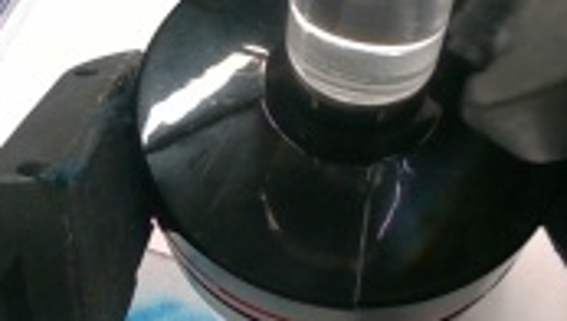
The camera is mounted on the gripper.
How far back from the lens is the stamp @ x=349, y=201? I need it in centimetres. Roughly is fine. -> 8 cm
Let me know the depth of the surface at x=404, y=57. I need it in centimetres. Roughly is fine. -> 7 cm
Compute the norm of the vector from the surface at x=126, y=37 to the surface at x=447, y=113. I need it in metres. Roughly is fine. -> 0.11 m
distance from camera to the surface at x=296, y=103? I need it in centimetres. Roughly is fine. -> 8 cm
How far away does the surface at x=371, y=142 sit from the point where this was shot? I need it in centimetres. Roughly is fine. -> 8 cm
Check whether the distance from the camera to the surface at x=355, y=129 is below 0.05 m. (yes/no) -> no
